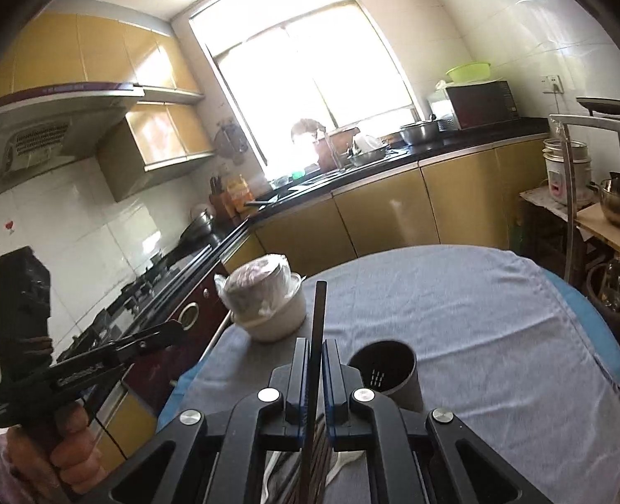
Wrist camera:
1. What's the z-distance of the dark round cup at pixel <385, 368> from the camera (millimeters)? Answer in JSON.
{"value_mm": 279}
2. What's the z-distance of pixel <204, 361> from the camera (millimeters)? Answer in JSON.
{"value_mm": 575}
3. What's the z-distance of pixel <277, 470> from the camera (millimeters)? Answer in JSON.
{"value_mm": 251}
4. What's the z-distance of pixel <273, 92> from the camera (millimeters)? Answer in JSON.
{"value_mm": 1508}
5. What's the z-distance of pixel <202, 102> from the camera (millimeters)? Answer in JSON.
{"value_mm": 1498}
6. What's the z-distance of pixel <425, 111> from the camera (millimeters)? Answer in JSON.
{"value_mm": 1370}
